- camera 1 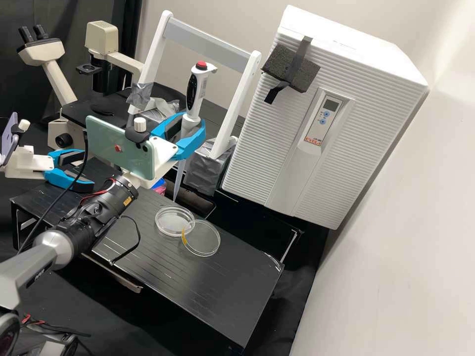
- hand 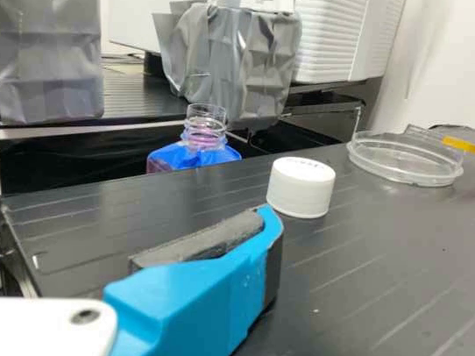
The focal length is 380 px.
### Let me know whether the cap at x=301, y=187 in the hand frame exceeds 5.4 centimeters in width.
no

